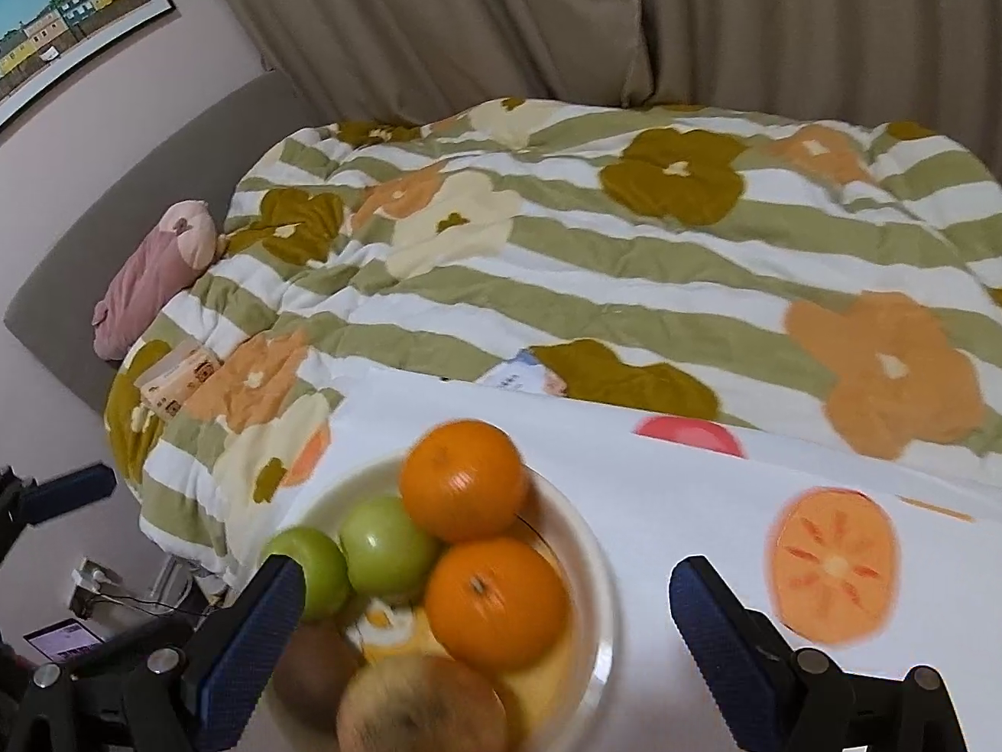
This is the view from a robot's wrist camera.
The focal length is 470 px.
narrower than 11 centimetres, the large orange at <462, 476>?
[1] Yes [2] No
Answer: 1
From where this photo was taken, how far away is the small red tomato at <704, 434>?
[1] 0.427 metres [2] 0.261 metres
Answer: 2
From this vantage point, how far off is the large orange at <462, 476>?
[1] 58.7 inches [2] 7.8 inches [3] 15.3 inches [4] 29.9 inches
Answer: 2
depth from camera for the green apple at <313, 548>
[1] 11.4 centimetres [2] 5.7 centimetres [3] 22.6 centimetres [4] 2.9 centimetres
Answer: 3
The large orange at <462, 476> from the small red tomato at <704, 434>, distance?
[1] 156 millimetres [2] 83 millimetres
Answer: 1
